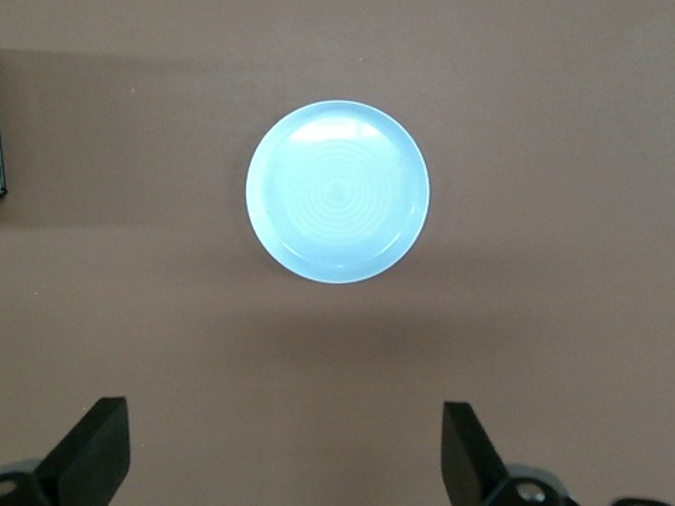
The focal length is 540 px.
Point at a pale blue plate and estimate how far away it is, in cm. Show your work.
Location: (339, 183)
Endpoints: (273, 127), (402, 256)
Size in the image = sqrt((402 - 273)**2 + (256 - 127)**2) = 182 px
Real size ~ 18.5 cm
Distance = focal length * real size / size in the image = 540 * 18.5 / 182 = 54.9 cm
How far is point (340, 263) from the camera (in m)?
0.56
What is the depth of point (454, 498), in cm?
13.4
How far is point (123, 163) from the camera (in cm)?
56.2
